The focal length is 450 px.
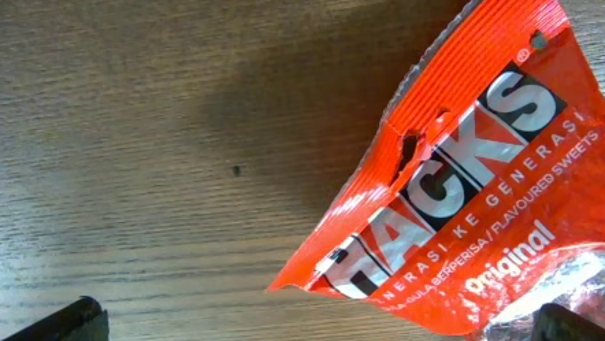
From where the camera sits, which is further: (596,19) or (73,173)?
(73,173)

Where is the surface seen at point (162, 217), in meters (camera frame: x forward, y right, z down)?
(0.179, -0.056, 0.018)

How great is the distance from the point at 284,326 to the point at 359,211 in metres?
0.093

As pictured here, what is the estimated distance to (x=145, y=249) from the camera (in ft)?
0.615

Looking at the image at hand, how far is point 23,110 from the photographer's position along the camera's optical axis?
0.527 ft

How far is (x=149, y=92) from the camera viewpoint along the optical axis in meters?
0.154

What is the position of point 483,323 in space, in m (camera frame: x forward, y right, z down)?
(0.148, 0.061, 0.052)

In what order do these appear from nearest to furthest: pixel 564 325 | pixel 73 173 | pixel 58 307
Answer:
pixel 564 325 < pixel 73 173 < pixel 58 307

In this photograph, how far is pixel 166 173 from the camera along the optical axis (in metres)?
0.169

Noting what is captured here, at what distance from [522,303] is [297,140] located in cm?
9.3

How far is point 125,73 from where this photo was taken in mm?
151

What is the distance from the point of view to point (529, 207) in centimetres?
12.7

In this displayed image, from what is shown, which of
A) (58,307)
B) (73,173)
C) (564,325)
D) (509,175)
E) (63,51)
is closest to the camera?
(564,325)

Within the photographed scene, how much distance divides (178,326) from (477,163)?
153 millimetres

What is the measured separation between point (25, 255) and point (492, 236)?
18.6cm

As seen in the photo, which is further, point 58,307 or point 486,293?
point 58,307

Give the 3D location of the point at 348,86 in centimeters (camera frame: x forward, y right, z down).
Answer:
(14.9, 1.6, -2.8)

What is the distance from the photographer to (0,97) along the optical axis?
0.159 m

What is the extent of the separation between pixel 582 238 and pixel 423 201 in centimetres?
4.6

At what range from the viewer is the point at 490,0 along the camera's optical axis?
0.118m

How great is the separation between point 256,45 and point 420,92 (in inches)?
2.18

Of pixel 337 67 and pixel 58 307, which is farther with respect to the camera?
pixel 58 307

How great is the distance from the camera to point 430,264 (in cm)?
13.5
